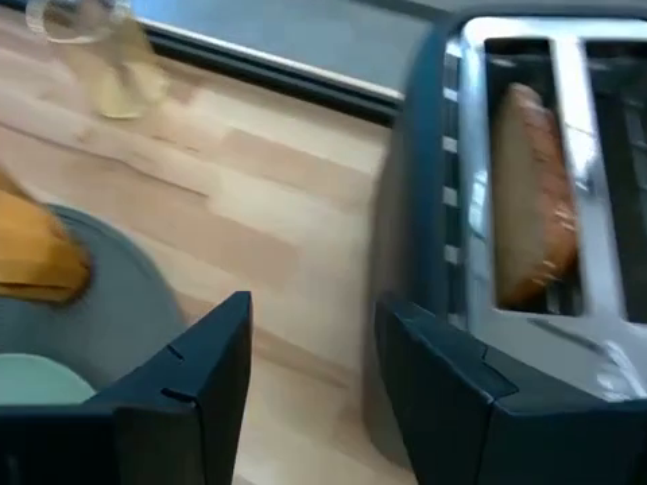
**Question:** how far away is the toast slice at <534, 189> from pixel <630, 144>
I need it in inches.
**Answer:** Roughly 2.7 inches.

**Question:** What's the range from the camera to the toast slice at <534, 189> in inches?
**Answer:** Somewhere near 7.5 inches.

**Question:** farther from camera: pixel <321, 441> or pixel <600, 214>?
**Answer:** Pixel <321, 441> lies farther out.

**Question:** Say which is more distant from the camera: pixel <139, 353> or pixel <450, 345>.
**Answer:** Pixel <139, 353> is farther.

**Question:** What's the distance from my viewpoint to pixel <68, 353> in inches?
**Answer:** That's 13.5 inches.

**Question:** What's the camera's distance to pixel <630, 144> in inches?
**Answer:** The depth is 8.6 inches.

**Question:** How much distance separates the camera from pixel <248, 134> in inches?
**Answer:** Looks like 16.4 inches.

